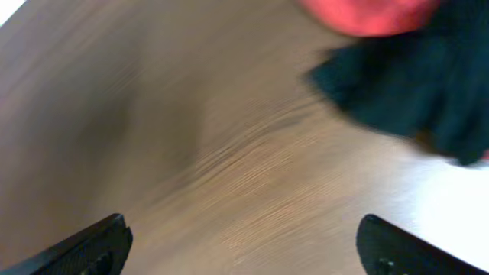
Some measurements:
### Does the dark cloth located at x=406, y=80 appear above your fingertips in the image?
Yes.

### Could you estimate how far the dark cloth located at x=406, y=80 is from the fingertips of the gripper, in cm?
About 21.6 cm.

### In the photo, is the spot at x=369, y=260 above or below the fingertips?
Below.

